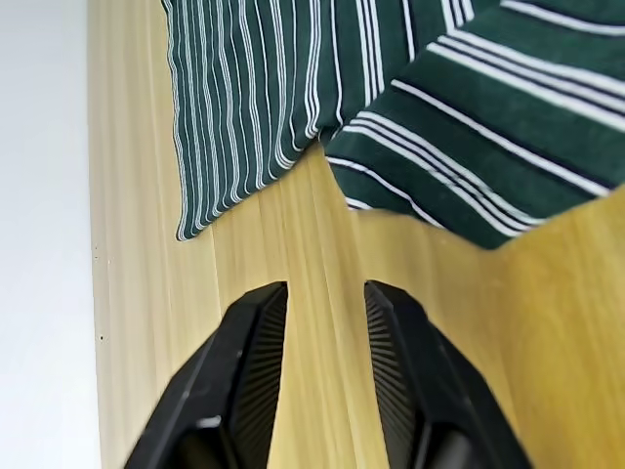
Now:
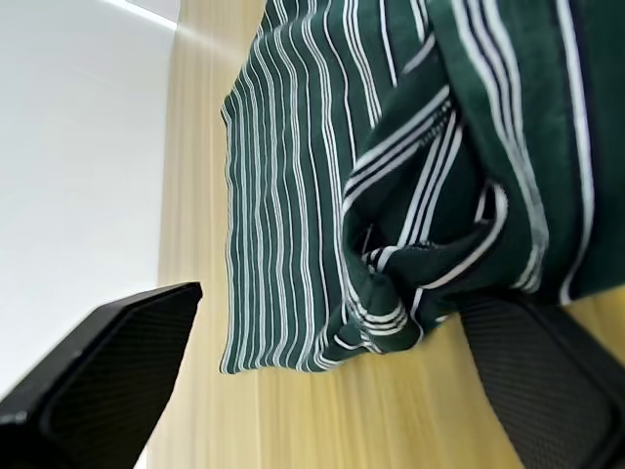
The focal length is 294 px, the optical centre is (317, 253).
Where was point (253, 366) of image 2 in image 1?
[210, 217]
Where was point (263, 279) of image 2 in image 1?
[214, 140]
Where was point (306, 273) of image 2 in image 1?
[253, 109]
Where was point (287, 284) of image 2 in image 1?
[237, 131]
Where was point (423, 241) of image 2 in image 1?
moved
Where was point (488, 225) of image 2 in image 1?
moved
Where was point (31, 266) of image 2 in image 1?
out of view
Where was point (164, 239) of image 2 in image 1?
[98, 165]
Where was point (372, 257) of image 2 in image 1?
moved
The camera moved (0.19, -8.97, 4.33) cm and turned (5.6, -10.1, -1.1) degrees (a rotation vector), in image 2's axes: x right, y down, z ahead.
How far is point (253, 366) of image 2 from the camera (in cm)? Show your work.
Same point in image 1: (210, 217)
Lens distortion: small
Without the rotation = (210, 217) rotated by (-5.6, 10.1, 1.1) degrees = (267, 246)
Parallax in y = 246 - 366 = -120 px
Pixels from centre = 246 - 253 = -7 px
Depth = (focal length * move down - pixels from centre * move ahead) / parallax = (294 * (-8.97) - (-7) * 4.33) / (-120) = (-2637.18 - (-30.31)) / (-120) = -2606.87 / (-120) = 21.7 cm
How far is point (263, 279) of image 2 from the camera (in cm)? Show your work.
Same point in image 1: (214, 140)
Lens distortion: small
Without the rotation = (214, 140) rotated by (-5.6, 10.1, 1.1) degrees = (273, 175)
Parallax in y = 175 - 279 = -104 px
Pixels from centre = 175 - 253 = -78 px
Depth = (focal length * move down - pixels from centre * move ahead) / parallax = (294 * (-8.97) - (-78) * 4.33) / (-104) = (-2637.18 - (-337.74)) / (-104) = -2299.44 / (-104) = 22.1 cm
